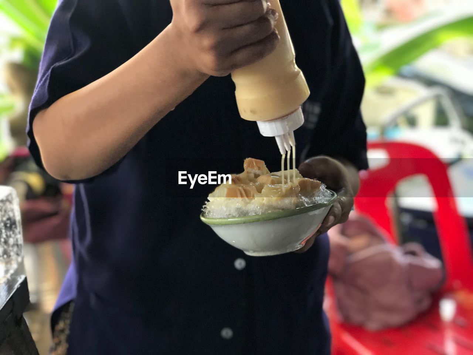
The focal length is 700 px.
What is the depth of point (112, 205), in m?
0.967
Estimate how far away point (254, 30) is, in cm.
65.9
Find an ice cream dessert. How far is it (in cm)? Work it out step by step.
Location: (264, 192)
Endpoints: (208, 199), (323, 185)
Apparent span = √((323 − 208)² + (199 − 185)²) = 116 px
Real span ≈ 12.4 cm
Depth = focal length × real span / apparent span = 700 × 12.4 / 116 = 74.8 cm
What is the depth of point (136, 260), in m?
0.968
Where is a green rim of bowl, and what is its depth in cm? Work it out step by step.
Location: (266, 215)
Endpoints: (203, 222), (334, 202)
Apparent span = √((334 − 203)² + (222 − 202)²) = 133 px
Real span ≈ 13.5 cm
Depth = focal length × real span / apparent span = 700 × 13.5 / 133 = 71.1 cm
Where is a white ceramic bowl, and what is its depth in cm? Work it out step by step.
Location: (271, 229)
Endpoints: (219, 236), (322, 221)
Apparent span = √((322 − 219)² + (236 − 221)²) = 104 px
Real span ≈ 10.7 cm
Depth = focal length × real span / apparent span = 700 × 10.7 / 104 = 72.0 cm
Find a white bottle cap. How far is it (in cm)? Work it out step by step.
Location: (283, 129)
Endpoints: (265, 136), (303, 118)
Apparent span = √((303 − 265)² + (136 − 118)²) = 42 px
Real span ≈ 4.2 cm
Depth = focal length × real span / apparent span = 700 × 4.2 / 42 = 70.0 cm
